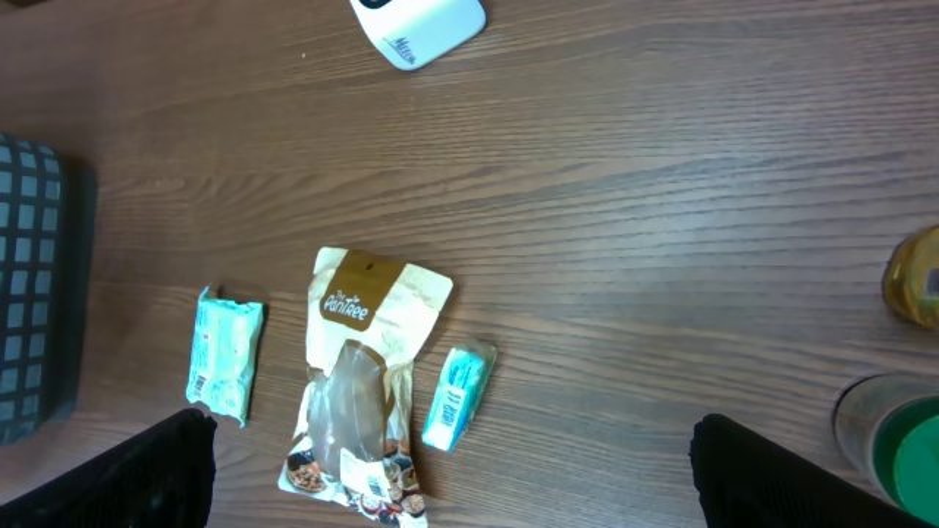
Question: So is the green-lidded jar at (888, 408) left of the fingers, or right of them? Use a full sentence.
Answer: Relative to the gripper, the green-lidded jar at (888, 408) is on the right.

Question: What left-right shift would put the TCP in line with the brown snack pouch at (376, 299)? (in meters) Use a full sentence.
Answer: Seen from the wrist camera, the brown snack pouch at (376, 299) is offset from the fingertips by 0.072 m left.

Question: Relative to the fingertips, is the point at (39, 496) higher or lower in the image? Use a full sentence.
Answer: The point at (39, 496) is lower in the image.

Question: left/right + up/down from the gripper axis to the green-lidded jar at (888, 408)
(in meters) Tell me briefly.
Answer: Shift 0.217 m right and 0.099 m down.

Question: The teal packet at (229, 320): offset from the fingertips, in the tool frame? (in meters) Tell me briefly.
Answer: Go 0.231 m left, 0.172 m down and 0.321 m forward.

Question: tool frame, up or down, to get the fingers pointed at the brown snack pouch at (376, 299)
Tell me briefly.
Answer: Shift down.

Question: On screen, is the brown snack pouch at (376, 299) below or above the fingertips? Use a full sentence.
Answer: The brown snack pouch at (376, 299) appears above the fingertips in the photo.

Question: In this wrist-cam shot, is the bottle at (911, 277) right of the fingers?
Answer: Yes.

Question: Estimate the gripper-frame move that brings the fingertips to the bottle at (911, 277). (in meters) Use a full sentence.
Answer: Move the gripper 0.248 m right, 0.046 m down and 0.165 m forward.

